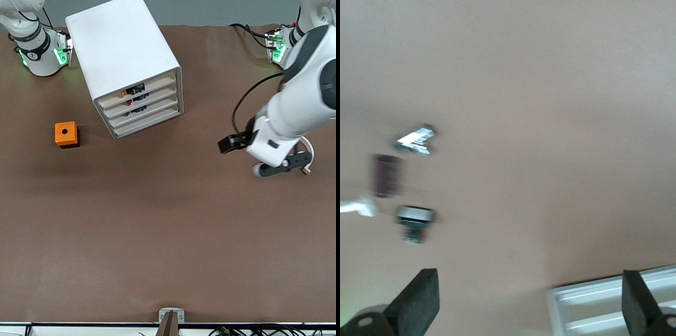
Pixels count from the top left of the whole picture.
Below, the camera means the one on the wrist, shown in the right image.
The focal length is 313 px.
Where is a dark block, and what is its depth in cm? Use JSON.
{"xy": [385, 175], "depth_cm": 46.4}
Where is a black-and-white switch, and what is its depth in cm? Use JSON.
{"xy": [415, 218], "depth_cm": 48.9}
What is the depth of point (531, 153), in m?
0.504
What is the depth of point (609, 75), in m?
0.474
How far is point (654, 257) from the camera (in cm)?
61.4
